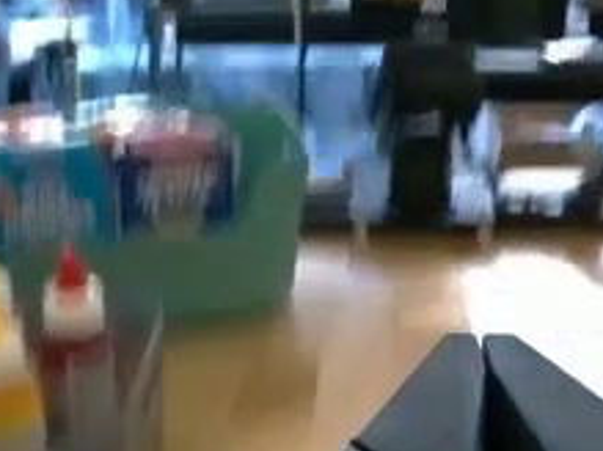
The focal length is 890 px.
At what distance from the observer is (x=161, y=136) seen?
58.8 centimetres

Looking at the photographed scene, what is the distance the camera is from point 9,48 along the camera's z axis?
218.4cm

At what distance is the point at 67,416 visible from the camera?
17.55 inches

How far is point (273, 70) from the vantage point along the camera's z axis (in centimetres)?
128.2

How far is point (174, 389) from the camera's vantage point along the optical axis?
544mm

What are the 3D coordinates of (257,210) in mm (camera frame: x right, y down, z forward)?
(-28, -10, 605)

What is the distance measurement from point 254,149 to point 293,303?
12.4 centimetres

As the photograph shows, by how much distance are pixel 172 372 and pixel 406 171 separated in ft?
0.995

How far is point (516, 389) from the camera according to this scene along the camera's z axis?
8.6 cm

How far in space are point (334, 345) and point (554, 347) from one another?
14.4 centimetres

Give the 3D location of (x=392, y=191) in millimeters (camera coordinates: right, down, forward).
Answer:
(82, -30, 782)

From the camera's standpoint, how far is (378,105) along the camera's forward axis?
752mm

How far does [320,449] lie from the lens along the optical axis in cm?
47.6

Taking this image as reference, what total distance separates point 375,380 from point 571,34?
248 mm

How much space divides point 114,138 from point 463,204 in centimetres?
33.2

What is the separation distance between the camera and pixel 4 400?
393 mm

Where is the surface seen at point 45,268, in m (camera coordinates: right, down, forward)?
(-0.160, 0.027, 0.584)

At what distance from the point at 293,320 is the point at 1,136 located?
226mm
